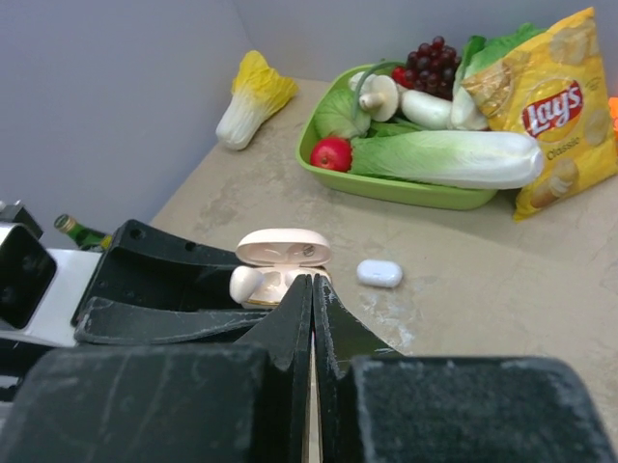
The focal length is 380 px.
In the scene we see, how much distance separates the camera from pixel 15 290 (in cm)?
18.2

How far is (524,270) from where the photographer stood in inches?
20.26

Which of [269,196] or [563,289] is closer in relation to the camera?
[563,289]

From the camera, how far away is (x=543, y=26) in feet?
1.785

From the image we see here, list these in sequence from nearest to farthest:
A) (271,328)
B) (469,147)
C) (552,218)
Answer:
(271,328)
(469,147)
(552,218)

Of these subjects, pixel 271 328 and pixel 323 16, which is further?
pixel 323 16

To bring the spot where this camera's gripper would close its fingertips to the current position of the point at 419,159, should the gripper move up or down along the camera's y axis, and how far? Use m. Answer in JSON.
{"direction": "up", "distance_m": 0.124}

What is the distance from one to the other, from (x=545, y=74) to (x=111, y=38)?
68.9cm

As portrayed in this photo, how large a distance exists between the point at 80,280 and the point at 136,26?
0.650 metres

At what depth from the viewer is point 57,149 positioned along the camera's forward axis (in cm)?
64.3

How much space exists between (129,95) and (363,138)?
451 millimetres

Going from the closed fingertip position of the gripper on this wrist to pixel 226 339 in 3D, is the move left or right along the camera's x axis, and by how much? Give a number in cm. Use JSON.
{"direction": "left", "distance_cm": 4.7}

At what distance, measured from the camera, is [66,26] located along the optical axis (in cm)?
59.9

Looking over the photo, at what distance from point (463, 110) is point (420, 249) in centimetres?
20.8

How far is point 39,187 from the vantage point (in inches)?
25.15

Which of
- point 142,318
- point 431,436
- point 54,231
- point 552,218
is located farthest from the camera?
point 54,231

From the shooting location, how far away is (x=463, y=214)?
587 millimetres

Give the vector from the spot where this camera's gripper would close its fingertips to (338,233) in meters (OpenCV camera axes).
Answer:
(0.038, -0.024, 0.487)

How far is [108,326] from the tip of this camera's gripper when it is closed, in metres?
0.113

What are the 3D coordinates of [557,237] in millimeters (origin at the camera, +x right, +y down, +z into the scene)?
(337, 1, 525)

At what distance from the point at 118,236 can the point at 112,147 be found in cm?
59.2

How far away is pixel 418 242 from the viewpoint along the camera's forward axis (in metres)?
0.585

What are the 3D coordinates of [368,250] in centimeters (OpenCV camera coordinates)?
(8.2, 2.1, 60.3)

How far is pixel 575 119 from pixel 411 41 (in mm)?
316

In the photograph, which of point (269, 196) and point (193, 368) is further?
point (269, 196)

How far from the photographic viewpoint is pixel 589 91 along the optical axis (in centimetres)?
48.7

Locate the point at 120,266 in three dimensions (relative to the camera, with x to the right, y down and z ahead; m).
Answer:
(-0.113, 0.017, 0.218)
